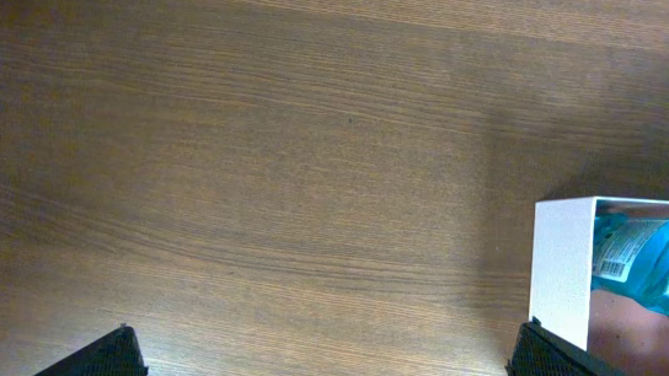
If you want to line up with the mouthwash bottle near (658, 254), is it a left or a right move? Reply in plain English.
Pretty sure it's right.
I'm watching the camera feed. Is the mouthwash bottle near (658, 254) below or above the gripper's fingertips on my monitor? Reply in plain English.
The mouthwash bottle near (658, 254) appears above the gripper's fingertips in the photo.
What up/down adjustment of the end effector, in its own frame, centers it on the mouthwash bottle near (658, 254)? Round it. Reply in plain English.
It's 3 inches down.
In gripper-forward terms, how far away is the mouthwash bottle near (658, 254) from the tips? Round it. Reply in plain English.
6 inches.
